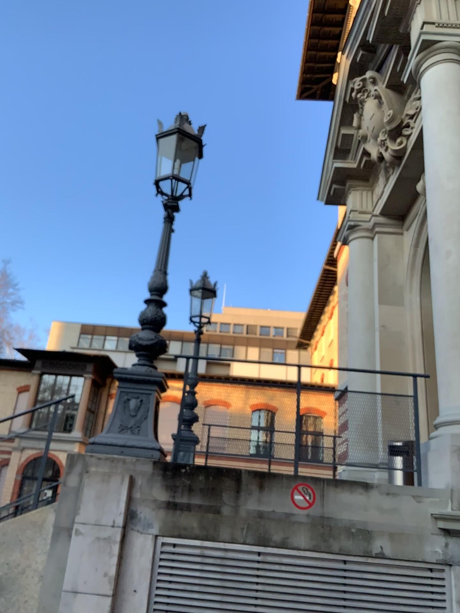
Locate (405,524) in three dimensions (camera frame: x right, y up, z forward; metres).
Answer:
(1.37, -1.75, 3.99)

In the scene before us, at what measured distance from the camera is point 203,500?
4.07 meters

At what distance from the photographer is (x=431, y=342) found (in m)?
4.89

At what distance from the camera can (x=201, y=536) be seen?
399 centimetres

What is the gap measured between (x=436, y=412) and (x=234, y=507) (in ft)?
6.80

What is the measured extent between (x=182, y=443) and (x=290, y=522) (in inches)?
46.6

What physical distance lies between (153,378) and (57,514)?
136 centimetres

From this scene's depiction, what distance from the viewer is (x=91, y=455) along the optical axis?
4.22 m

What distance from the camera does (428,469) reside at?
4238 mm

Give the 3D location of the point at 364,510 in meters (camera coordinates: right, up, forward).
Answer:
(1.06, -1.66, 4.05)

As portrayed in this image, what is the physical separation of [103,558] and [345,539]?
185 centimetres

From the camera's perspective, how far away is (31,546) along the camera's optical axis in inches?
161

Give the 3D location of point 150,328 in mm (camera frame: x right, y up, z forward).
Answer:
(-751, -269, 4934)

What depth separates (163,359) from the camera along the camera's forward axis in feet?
16.3

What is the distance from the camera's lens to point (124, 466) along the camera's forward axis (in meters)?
4.16

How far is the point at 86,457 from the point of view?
4188mm
